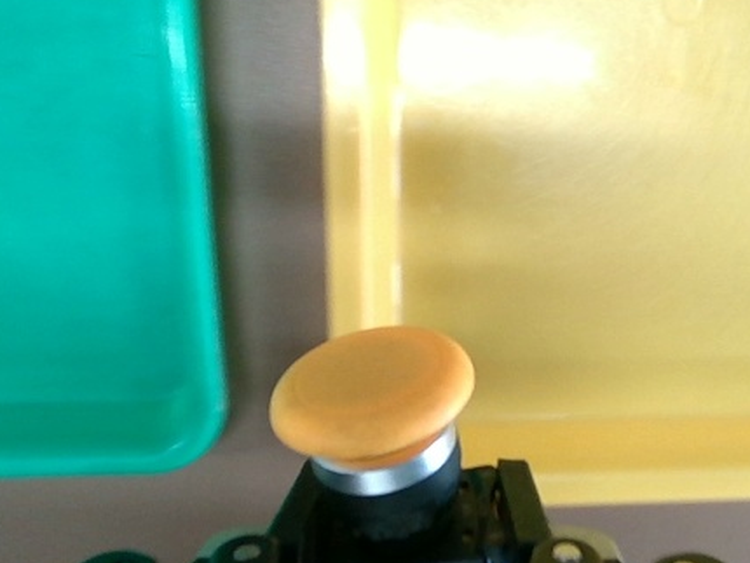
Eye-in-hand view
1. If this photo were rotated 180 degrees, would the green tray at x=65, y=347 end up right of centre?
Yes
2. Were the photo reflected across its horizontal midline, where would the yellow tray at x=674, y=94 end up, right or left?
Right
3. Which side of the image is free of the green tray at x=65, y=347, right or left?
Right
